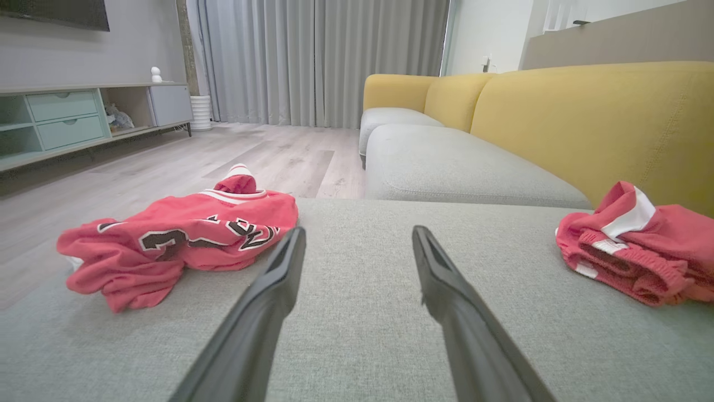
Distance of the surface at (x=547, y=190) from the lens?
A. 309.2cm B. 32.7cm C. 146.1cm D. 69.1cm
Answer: D
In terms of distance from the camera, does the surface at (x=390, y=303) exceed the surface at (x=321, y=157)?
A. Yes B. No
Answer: B
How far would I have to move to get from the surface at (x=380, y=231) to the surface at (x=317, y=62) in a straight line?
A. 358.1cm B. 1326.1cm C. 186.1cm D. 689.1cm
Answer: A
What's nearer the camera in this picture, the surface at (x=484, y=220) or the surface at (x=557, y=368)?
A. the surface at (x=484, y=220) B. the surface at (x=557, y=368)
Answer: B
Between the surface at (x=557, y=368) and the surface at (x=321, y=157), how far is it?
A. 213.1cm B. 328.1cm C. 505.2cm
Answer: A
